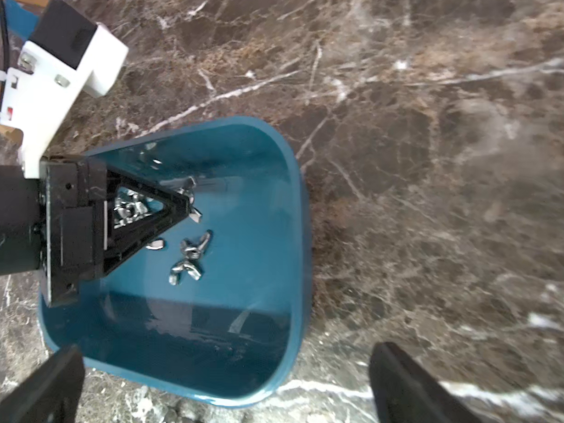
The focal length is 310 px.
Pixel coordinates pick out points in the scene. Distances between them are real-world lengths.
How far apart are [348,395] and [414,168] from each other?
145 millimetres

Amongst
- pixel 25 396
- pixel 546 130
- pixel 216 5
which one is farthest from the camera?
pixel 216 5

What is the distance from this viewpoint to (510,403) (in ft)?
0.65

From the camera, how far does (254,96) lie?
0.28m

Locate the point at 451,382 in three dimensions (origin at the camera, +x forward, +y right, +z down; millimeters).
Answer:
(205, 92, 89)

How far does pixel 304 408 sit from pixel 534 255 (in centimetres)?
16.2

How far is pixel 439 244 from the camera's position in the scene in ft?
0.71

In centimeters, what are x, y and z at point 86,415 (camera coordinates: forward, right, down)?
(29.2, -19.8, 19.2)

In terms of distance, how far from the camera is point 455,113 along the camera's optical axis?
0.22 m

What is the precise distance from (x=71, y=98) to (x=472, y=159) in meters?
0.24

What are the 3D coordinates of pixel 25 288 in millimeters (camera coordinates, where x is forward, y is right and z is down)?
(358, -339, 97)

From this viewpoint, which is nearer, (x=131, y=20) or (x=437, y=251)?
(x=437, y=251)

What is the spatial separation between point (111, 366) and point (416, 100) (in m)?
0.28

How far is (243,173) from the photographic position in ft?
0.88

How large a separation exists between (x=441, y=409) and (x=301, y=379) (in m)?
0.17

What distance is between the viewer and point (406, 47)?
241 millimetres

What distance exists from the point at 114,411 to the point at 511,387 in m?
0.30

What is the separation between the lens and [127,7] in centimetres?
37.1

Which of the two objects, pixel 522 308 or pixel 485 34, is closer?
pixel 522 308

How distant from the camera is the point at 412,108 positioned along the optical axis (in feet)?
0.76

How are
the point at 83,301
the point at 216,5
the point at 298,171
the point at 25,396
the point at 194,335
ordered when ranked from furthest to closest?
the point at 216,5, the point at 83,301, the point at 194,335, the point at 298,171, the point at 25,396

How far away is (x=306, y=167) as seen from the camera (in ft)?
0.83

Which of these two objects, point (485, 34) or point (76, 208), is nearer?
point (76, 208)
